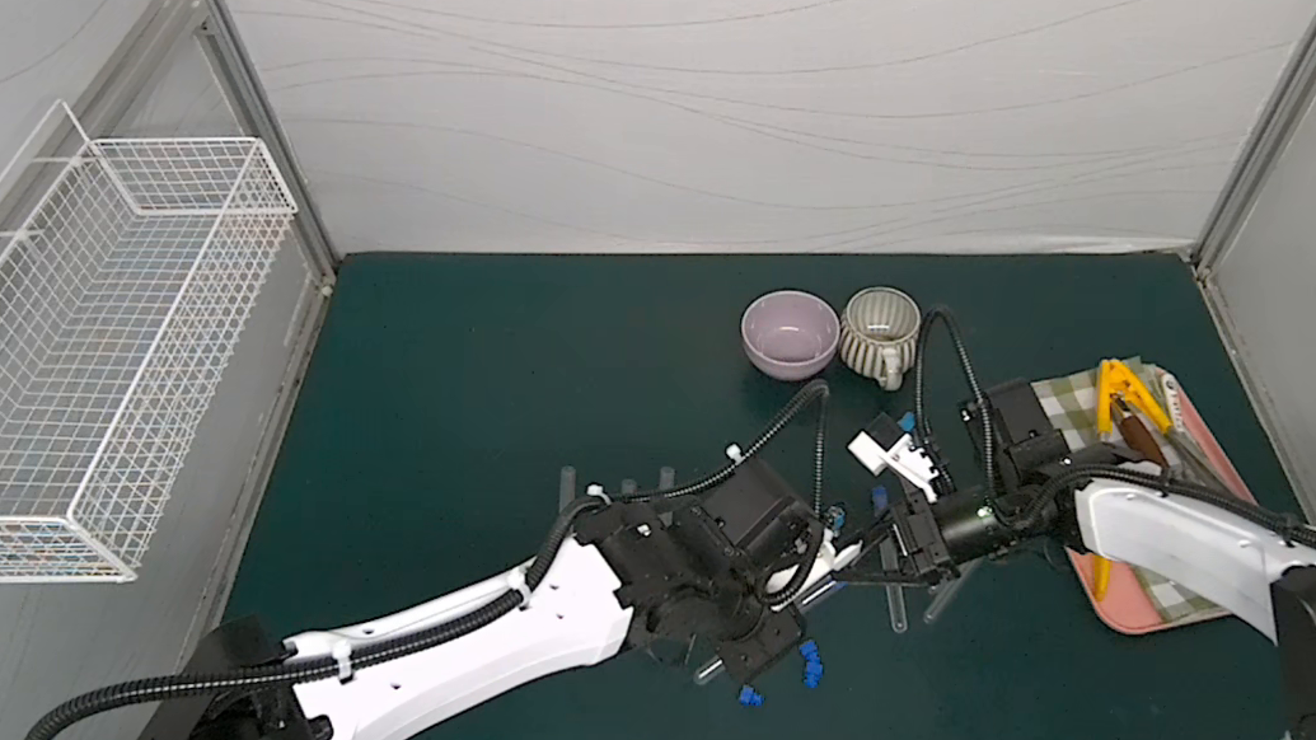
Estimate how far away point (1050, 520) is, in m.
0.684
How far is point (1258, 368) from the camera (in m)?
1.183
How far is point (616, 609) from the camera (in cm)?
53.0
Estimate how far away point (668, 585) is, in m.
0.552
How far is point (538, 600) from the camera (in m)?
0.515
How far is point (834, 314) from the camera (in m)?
1.098
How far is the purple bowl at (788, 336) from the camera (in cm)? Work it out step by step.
Opposite edges: (739, 336), (838, 336)
Physical span ≈ 11.7 cm
Apparent span = 838 − 739 = 99 px
Focal length ≈ 930 px
Depth = focal length × physical span ÷ apparent span = 930 × 11.7 ÷ 99 = 109.9 cm
